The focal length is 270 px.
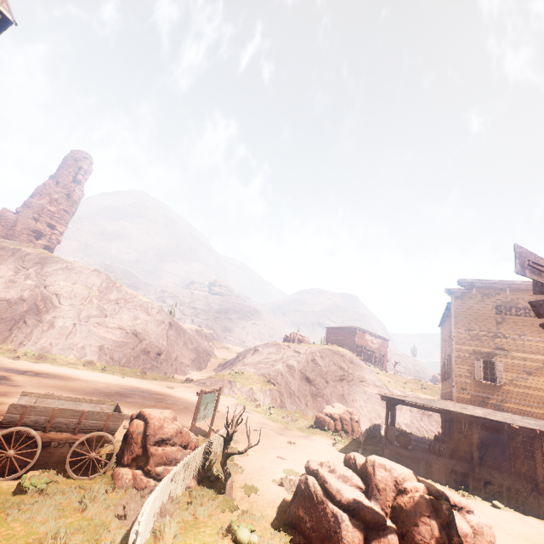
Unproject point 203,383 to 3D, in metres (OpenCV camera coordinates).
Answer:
(-7.56, 12.35, 30.06)

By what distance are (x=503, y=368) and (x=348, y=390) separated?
16782 mm

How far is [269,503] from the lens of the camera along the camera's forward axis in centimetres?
820

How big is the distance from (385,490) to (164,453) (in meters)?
6.01

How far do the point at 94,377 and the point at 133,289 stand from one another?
5961 cm

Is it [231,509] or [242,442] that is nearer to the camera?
[231,509]

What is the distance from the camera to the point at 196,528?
248 inches

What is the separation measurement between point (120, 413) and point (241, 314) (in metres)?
67.1

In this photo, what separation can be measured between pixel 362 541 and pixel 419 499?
1666 millimetres

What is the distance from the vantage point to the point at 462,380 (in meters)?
18.3

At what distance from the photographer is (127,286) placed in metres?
76.4

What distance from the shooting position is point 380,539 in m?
6.11

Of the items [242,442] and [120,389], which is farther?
[120,389]

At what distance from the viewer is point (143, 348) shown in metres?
35.1

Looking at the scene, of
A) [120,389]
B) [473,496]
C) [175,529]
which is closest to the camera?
[175,529]

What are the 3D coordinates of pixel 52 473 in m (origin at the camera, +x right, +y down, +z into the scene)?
(-5.64, 5.18, 6.98)

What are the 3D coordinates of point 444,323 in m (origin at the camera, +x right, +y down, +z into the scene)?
(15.08, 4.48, 23.72)

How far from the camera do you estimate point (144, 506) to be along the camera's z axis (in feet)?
16.9

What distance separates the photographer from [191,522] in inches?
255

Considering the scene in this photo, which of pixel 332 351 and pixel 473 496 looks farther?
pixel 332 351

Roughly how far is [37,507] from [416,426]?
35088mm

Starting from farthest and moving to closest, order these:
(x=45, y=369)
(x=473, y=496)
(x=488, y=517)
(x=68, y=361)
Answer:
1. (x=68, y=361)
2. (x=45, y=369)
3. (x=473, y=496)
4. (x=488, y=517)

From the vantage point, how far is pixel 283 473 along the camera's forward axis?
10844mm
